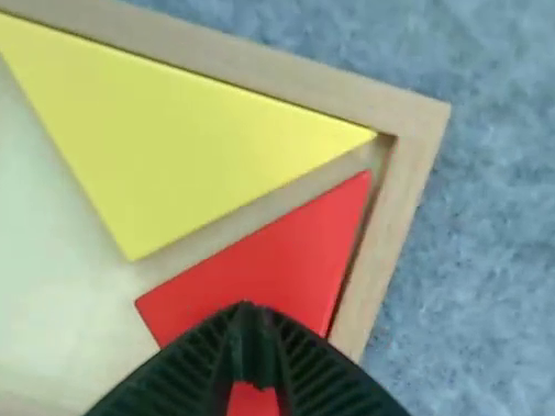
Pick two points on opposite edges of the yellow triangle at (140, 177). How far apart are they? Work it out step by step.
Real size ≈ 4.4 cm
Edge pixels: (119, 246), (175, 68)
Size in the image = √((175 - 119)² + (246 - 68)²) = 187 px
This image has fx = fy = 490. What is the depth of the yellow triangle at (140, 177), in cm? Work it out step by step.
Depth = focal length · real size / size in the image = 490 · 4.4 / 187 = 11.5 cm
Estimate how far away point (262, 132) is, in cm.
11.3
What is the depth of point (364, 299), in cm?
12.1
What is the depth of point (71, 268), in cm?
13.2
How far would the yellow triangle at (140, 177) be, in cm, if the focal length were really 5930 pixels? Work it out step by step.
Depth = focal length · real size / size in the image = 5930 · 4.4 / 187 = 139.5 cm
